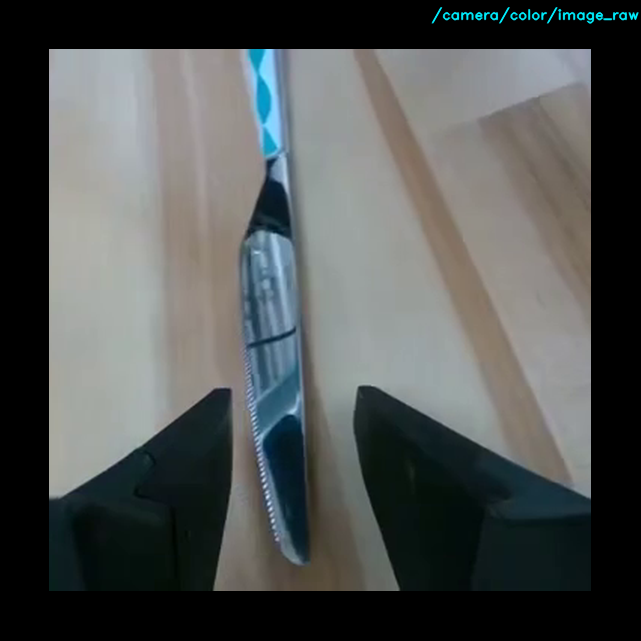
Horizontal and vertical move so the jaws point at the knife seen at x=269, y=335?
left by 0.6 cm; up by 1.0 cm

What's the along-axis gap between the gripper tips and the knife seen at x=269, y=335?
1.9 cm

